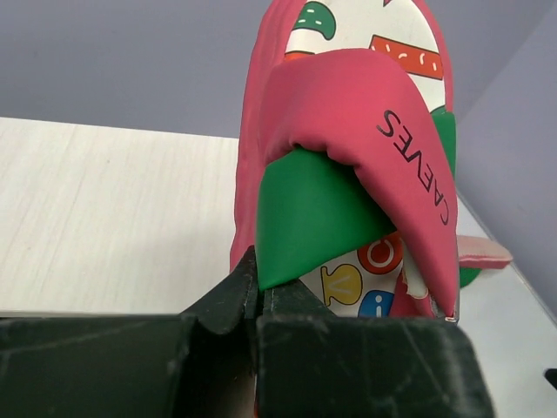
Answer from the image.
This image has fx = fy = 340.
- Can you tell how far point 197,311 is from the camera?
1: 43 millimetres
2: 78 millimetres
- 2
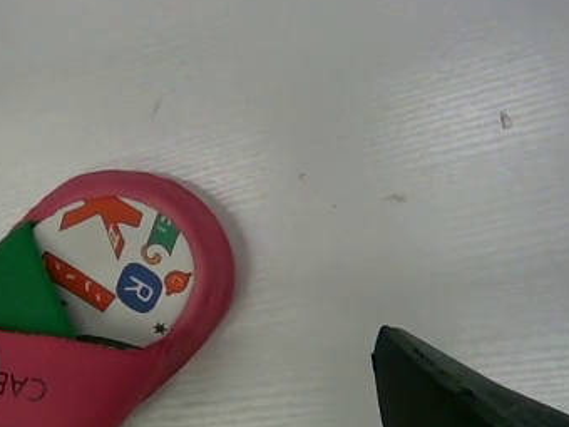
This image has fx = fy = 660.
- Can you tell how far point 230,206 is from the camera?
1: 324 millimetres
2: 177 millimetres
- 1
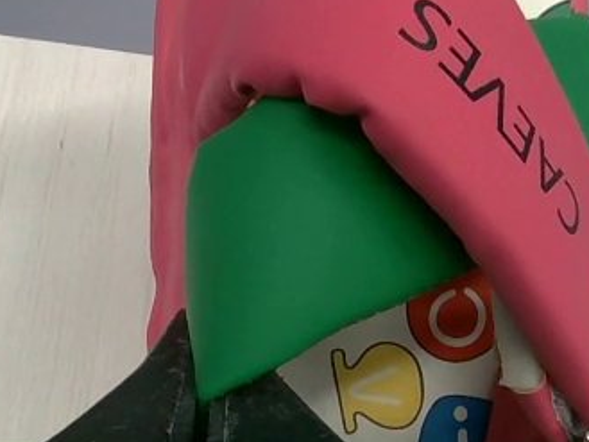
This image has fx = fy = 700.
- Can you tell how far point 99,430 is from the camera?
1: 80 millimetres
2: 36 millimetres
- 1
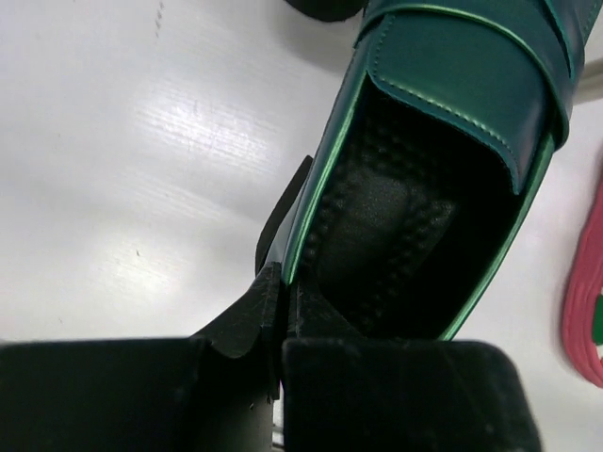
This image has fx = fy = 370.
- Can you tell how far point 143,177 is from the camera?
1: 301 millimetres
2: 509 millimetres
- 1
